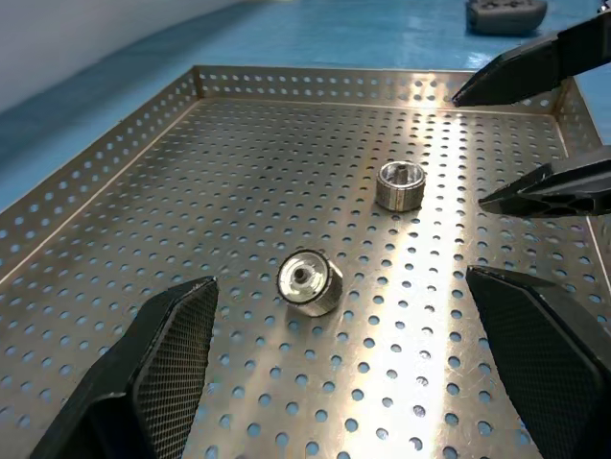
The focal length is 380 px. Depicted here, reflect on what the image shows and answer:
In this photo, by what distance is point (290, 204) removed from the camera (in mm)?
301

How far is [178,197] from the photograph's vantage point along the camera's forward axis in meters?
0.323

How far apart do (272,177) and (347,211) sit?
8.0 cm

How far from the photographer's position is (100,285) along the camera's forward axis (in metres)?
0.260

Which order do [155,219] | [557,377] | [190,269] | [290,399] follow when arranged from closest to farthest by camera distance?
1. [557,377]
2. [290,399]
3. [190,269]
4. [155,219]

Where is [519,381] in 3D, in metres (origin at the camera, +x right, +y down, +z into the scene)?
(0.046, 0.033, 0.080)

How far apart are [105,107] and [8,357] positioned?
13.88 inches

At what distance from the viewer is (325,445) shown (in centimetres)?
17.3

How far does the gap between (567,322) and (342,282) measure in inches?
6.85

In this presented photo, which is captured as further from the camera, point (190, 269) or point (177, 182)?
point (177, 182)

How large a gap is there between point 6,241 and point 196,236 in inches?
5.34

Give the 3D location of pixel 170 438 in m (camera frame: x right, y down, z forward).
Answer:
(-0.026, 0.040, 0.071)

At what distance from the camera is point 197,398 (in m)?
0.086

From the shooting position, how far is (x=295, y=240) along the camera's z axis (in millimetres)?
271

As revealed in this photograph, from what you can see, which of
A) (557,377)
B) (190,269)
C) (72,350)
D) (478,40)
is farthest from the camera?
(478,40)

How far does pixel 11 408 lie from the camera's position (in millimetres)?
202

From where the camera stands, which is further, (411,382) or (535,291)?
(411,382)

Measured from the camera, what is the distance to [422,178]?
0.273m

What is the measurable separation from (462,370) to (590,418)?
14.1 cm

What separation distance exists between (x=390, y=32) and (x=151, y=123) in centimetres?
39.3

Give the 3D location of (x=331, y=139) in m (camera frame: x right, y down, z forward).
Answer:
(0.025, -0.086, 0.364)

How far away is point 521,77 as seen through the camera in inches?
8.01
